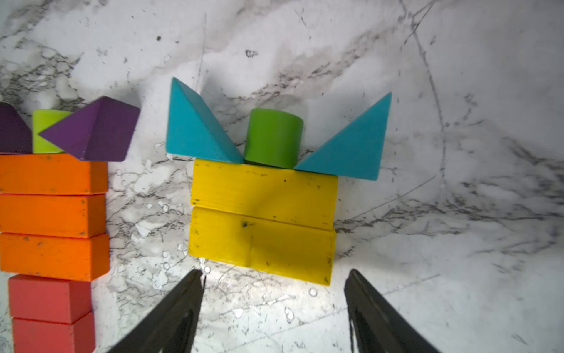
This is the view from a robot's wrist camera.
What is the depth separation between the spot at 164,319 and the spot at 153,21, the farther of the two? Approximately 81 millimetres.
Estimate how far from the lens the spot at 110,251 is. 156 millimetres from the camera.
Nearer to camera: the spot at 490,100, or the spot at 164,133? The spot at 490,100 is nearer.
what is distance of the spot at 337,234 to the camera It's roughly 126 millimetres from the lens.
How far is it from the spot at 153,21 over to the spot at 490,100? Estimated: 225 millimetres.
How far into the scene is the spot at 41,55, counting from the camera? Approximately 166 millimetres.
